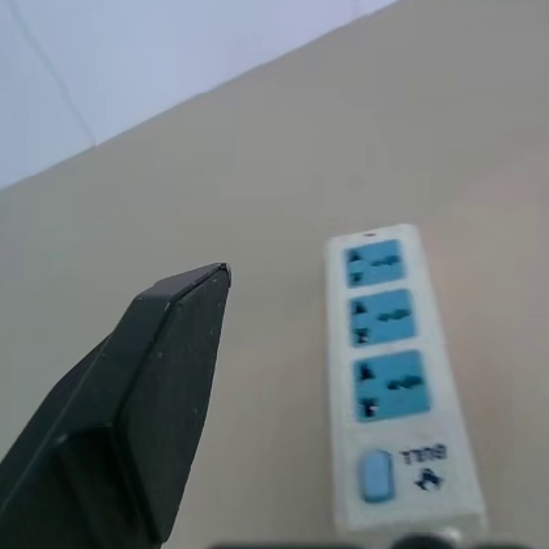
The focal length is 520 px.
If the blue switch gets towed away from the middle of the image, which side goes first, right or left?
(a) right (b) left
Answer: a
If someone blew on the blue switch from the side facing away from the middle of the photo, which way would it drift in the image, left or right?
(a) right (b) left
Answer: b
